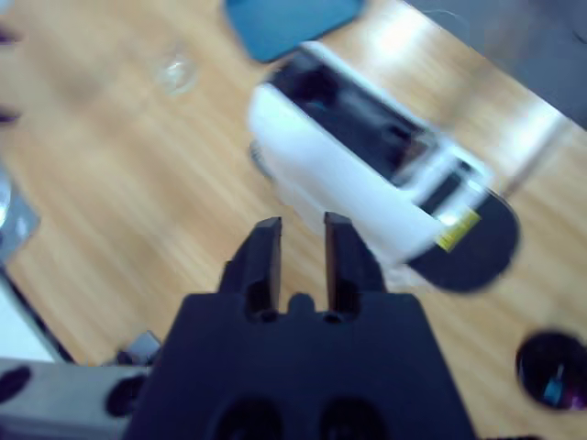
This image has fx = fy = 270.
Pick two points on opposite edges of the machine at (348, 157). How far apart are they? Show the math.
Actual size ≈ 26.3 cm
Edges: (255, 89), (503, 270)
Apparent size = √((503 − 255)² + (270 − 89)²) = 307 px
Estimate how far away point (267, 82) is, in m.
0.223
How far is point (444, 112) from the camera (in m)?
0.447
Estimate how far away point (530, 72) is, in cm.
126.8
